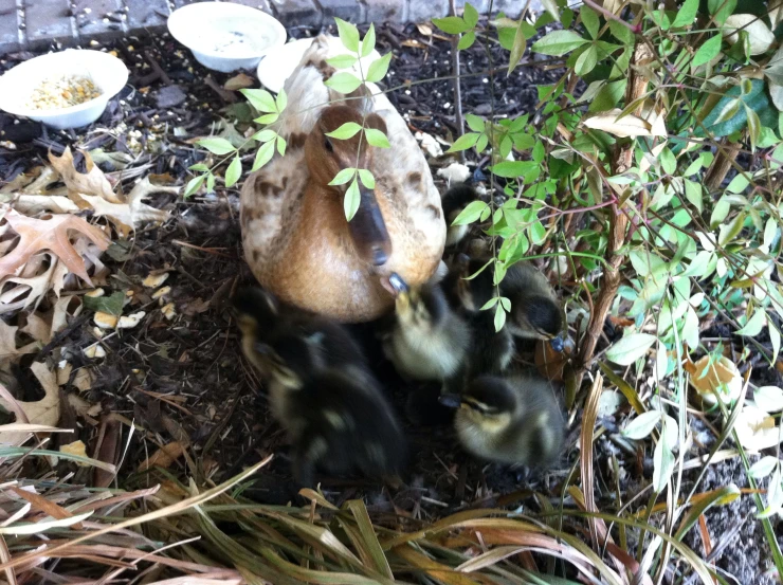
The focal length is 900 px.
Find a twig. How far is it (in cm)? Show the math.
Pixel: (614, 231)
Opposite edges: (579, 386), (642, 43)
Size in pixels = √((642 − 579)² + (386 − 43)²) = 349 px
Real size ≈ 30.2 cm
Distance from the camera = focal length × real size ÷ size in pixels = 900 × 30.2 ÷ 349 = 77.9 cm
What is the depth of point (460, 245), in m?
1.093
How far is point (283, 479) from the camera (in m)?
0.906
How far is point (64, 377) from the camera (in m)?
0.976
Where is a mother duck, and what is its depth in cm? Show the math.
Pixel: (316, 213)
Opposite edges: (323, 35), (350, 321)
Size in pixels = √((350 − 323)² + (321 − 35)²) = 287 px
Real size ≈ 30.3 cm
Distance from the camera = focal length × real size ÷ size in pixels = 900 × 30.3 ÷ 287 = 95.0 cm
